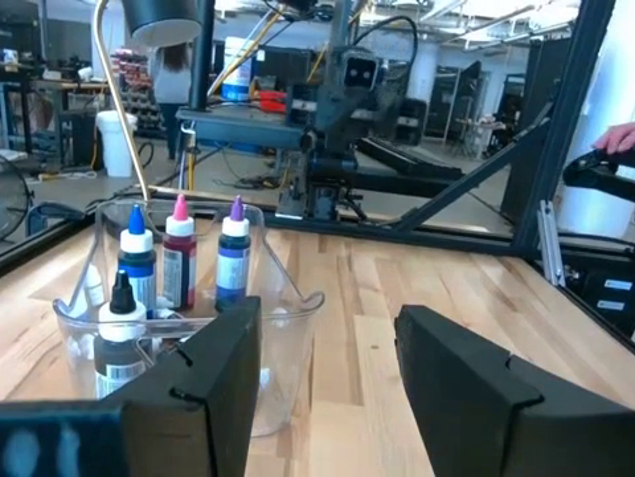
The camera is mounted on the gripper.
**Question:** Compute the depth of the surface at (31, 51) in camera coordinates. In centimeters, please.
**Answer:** 273.0 cm

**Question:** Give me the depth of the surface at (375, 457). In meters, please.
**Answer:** 0.257 m

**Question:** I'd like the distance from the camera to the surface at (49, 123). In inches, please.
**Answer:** 122.6 in

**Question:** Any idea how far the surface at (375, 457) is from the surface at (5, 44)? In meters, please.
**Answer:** 3.440 m

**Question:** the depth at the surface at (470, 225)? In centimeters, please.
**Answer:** 61.9 cm

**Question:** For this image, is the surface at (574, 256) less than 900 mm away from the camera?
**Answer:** Yep

